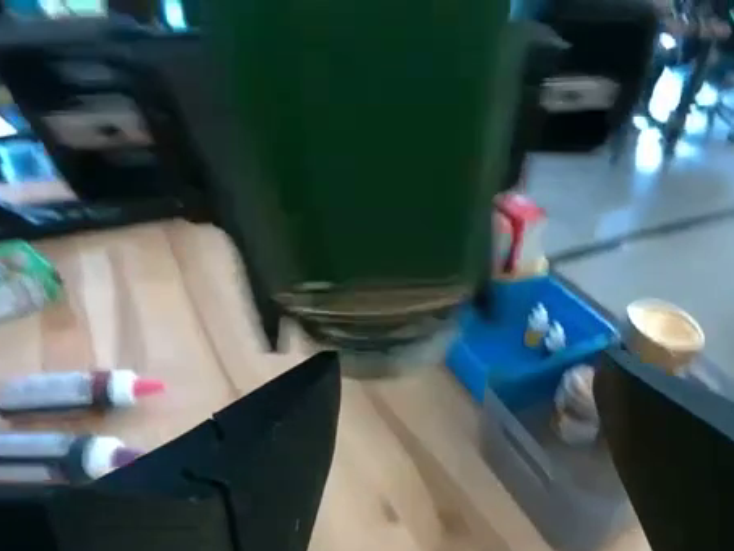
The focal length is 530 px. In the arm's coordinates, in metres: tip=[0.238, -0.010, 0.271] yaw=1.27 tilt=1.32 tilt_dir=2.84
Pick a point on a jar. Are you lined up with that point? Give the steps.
Jar: pixel (370, 162)
Where the gripper would land, going straight down: (482, 378)
Error right in the picture ≈ -0.022 m
Error up in the picture ≈ 0.000 m
Picture right, in the arm's axes = (cos(yaw), sin(yaw)) = (cos(1.27), sin(1.27)) = (0.296, 0.955)
Picture up, in the arm's axes = (-sin(yaw), cos(yaw)) = (-0.955, 0.296)
Move = error right × picture right + error up × picture up = -0.022 × (0.296, 0.955) + 0.000 × (-0.955, 0.296) = (-0.007, -0.021) m
New position = tip + move = (0.238, -0.010) + (-0.007, -0.021) = (0.231, -0.031) m
Distance to move = √((-0.007)² + (-0.021)²) = 0.022 m
Lined up (within 0.02 m)? 0.022 ≥ 0.02, so no
